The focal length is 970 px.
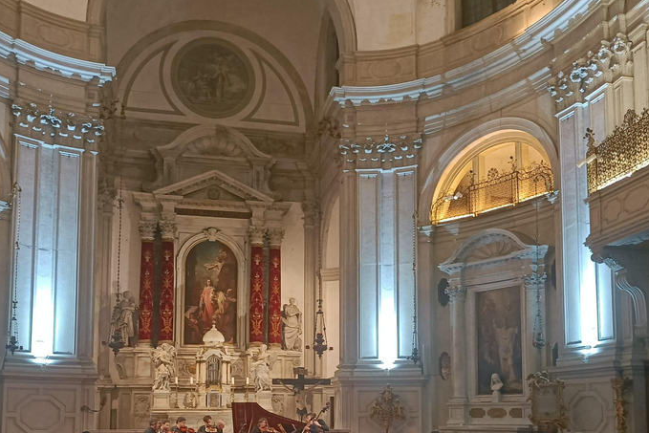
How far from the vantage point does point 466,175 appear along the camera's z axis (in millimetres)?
22258

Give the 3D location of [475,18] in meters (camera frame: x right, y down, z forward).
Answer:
(3.52, -4.61, 22.69)

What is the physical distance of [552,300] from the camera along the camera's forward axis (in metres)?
19.4

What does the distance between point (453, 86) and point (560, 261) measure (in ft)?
18.7

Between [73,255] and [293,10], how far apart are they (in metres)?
11.8

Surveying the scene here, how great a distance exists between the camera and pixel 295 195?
29.1m

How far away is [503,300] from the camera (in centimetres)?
2066

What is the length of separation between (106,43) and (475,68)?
1162 centimetres

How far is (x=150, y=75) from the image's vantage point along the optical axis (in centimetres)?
2874

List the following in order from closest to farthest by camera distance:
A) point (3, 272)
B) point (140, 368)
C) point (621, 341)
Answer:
point (621, 341) < point (3, 272) < point (140, 368)

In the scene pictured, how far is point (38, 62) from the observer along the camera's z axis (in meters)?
20.9

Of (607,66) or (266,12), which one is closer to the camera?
(607,66)

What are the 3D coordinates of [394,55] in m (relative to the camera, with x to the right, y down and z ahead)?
(1.68, -3.86, 23.41)

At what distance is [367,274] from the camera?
2261 centimetres

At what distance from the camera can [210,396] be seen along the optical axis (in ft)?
83.9

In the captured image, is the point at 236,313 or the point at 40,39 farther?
the point at 236,313

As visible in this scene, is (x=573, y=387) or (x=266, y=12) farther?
(x=266, y=12)

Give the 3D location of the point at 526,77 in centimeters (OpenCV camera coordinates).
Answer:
(417, -287, 2016)

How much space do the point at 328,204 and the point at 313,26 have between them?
18.7 feet

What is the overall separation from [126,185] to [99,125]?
5.92m

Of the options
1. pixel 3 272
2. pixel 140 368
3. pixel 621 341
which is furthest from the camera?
pixel 140 368

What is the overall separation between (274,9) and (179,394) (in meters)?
11.7

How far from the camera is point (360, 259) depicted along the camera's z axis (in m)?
22.6
